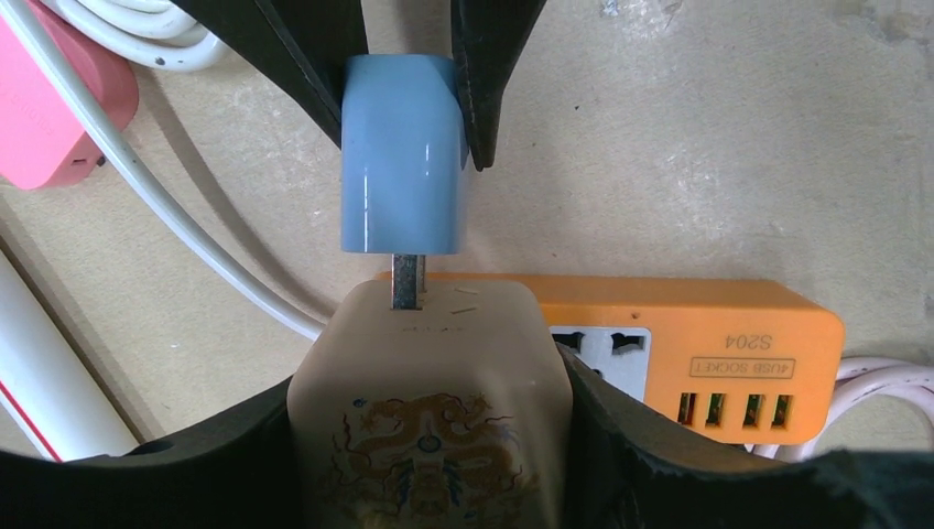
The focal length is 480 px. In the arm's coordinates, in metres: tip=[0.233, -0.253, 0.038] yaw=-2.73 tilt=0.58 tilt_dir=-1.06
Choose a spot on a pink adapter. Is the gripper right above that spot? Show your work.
Pink adapter: pixel (50, 153)
Going straight down, the gripper lands at: (448, 346)
Offset right in the image ≈ -0.129 m
Offset up in the image ≈ 0.057 m
Image right, in the arm's axes = (cos(yaw), sin(yaw)) = (cos(-2.73), sin(-2.73)) = (-0.916, -0.400)
Image up, in the arm's axes = (-sin(yaw), cos(yaw)) = (0.400, -0.916)
Move = offset right × image right + offset up × image up = -0.129 × (-0.916, -0.400) + 0.057 × (0.400, -0.916) = (0.141, -0.001) m
New position = tip + move = (0.233, -0.253) + (0.141, -0.001) = (0.374, -0.254) m
Distance to move = √(0.141² + (-0.001)²) = 0.141 m
Lined up (within 0.02 m)? 0.141 ≥ 0.02, so no
